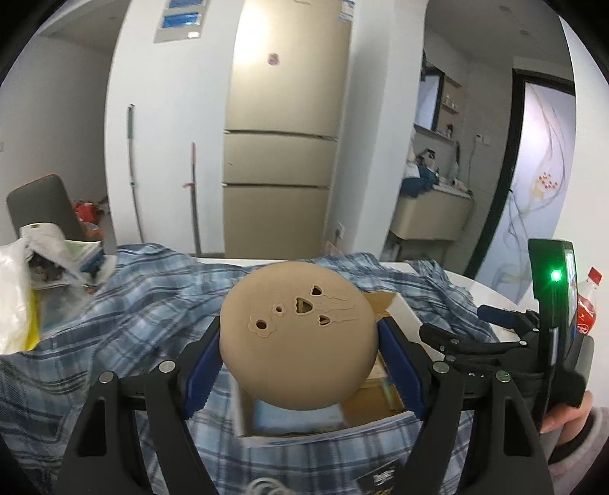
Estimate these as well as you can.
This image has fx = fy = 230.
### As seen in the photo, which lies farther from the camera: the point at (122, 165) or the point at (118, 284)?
the point at (122, 165)

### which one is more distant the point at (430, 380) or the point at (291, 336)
the point at (291, 336)

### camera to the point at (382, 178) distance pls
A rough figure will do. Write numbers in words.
one thousand two hundred forty-eight millimetres

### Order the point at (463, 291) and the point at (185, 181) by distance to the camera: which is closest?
the point at (463, 291)

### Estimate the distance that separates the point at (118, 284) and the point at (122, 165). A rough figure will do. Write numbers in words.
one thousand four hundred thirty-five millimetres

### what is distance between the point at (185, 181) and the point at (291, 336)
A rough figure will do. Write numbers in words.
one thousand five hundred sixty-two millimetres

